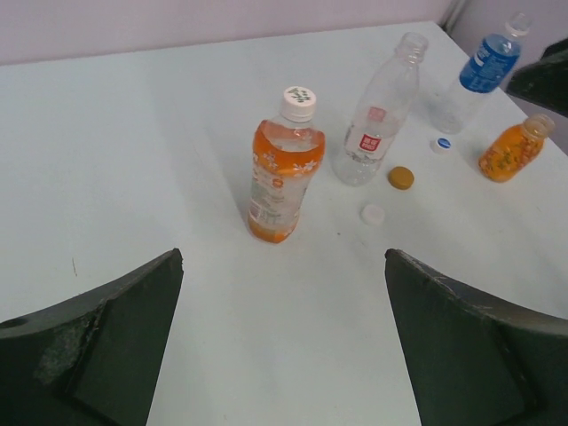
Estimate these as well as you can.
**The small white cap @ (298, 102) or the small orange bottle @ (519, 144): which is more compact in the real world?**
small white cap

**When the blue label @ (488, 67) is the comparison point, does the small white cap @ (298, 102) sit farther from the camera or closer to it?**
closer

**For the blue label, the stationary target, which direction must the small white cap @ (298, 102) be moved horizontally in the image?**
right

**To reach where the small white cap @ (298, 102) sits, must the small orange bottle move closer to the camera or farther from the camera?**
closer

